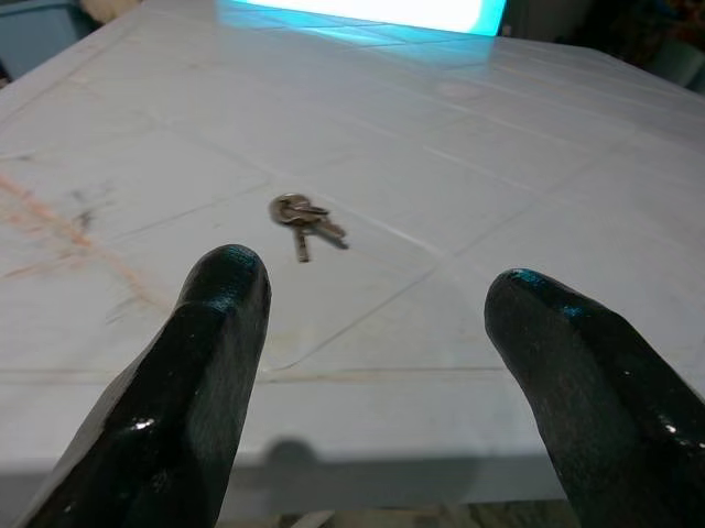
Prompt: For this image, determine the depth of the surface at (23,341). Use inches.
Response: 6.4

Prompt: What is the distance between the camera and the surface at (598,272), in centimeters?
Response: 23.9

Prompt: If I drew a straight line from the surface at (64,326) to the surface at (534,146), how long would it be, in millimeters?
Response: 354

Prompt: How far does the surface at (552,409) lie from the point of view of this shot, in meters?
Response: 0.082

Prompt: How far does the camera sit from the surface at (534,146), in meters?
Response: 0.374

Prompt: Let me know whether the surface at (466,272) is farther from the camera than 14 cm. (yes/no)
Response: Yes.

